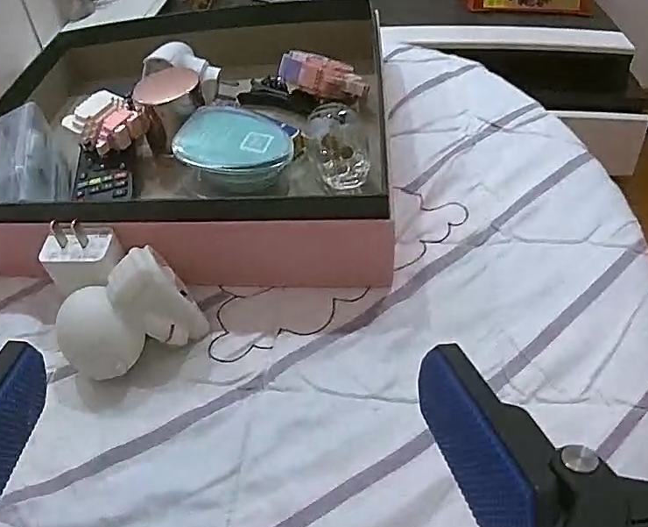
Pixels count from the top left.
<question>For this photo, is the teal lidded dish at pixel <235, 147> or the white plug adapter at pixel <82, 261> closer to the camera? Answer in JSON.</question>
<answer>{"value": "white plug adapter"}</answer>
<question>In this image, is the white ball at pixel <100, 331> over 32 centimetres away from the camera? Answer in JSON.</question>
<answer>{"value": false}</answer>
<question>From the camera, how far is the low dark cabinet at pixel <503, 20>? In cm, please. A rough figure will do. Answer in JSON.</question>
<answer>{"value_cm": 112}</answer>
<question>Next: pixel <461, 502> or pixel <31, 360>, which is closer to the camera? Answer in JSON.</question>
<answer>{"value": "pixel <31, 360>"}</answer>
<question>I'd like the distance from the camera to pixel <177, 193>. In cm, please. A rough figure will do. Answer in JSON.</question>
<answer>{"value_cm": 33}</answer>
